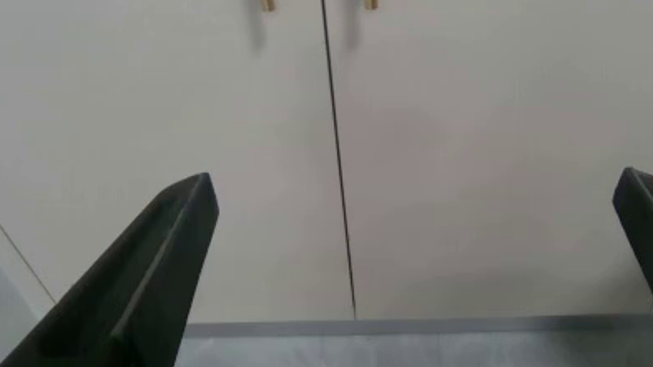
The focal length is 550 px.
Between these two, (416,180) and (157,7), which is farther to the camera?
(416,180)

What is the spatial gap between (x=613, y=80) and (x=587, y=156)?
0.09 metres

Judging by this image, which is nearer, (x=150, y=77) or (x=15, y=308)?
(x=150, y=77)

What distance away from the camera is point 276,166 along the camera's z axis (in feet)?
1.80

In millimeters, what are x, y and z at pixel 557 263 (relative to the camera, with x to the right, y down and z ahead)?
(279, 96, 626)

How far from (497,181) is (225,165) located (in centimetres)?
27.8

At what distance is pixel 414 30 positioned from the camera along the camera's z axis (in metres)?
0.45

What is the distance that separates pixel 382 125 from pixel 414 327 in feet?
1.33

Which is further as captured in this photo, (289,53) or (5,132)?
(5,132)

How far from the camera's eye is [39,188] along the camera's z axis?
0.59 meters

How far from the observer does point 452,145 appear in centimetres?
52.1

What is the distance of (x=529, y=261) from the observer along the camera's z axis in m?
0.62

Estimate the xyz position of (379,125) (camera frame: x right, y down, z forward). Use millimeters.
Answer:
(51, -55, 510)

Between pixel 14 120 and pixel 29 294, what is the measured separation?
274 millimetres

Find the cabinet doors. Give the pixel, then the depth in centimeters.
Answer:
[514, 105], 48.9 centimeters

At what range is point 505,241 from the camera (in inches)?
23.76

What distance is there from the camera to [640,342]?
75.7 cm

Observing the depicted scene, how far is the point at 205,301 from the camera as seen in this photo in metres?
0.70
